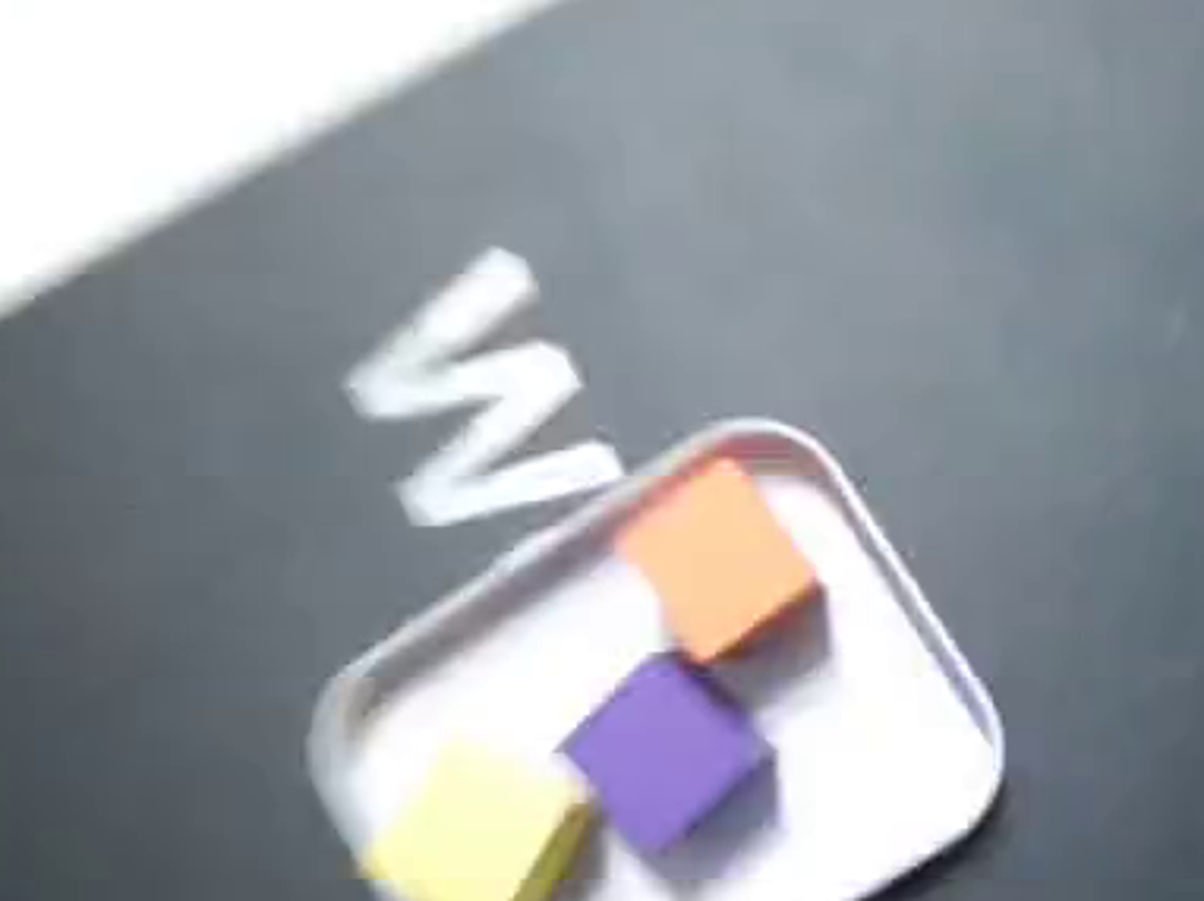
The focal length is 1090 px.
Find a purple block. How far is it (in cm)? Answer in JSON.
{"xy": [666, 748], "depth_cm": 17.7}
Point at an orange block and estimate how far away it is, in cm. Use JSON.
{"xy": [723, 568], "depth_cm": 18.1}
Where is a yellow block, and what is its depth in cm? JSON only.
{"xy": [483, 842], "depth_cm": 17.9}
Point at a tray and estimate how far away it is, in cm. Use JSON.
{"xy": [871, 704], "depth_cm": 20.1}
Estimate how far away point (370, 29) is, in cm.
22.3
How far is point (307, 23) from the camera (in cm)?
22.4
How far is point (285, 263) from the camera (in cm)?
21.7
